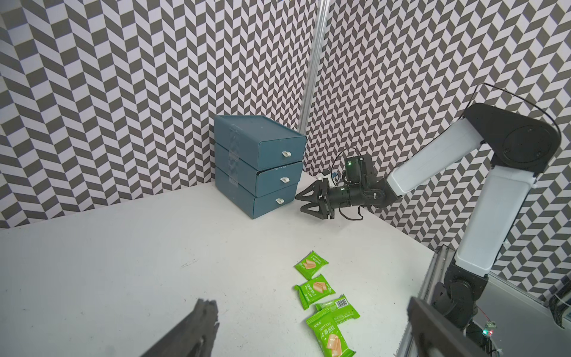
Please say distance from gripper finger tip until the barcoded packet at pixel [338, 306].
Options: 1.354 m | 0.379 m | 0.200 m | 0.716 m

0.379 m

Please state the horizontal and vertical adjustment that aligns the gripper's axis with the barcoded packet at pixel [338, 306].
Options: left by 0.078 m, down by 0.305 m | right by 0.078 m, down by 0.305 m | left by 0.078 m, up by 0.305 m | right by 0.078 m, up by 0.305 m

right by 0.078 m, down by 0.305 m

